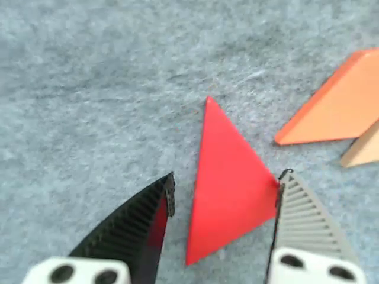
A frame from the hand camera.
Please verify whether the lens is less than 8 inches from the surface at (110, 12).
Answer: yes
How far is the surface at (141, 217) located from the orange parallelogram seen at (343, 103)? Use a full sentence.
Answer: The orange parallelogram seen at (343, 103) lies at a distance from the surface at (141, 217) of about 3.6 inches.
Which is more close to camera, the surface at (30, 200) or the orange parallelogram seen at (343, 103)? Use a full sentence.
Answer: Weighing the surface at (30, 200) against the orange parallelogram seen at (343, 103) for camera distance, the nearer is the orange parallelogram seen at (343, 103).
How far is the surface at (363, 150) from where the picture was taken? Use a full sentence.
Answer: The distance between the lens and the surface at (363, 150) is 4.5 inches.
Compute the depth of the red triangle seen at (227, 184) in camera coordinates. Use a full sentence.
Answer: The depth of the red triangle seen at (227, 184) is 5.0 inches.
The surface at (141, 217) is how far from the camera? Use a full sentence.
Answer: From the viewpoint of this photo, the surface at (141, 217) is 3.9 inches away.
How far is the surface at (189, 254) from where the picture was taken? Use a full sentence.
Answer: From the look of it, the surface at (189, 254) is 5.8 inches from the camera.
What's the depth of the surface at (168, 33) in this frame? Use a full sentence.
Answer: The distance between the lens and the surface at (168, 33) is 4.2 inches.
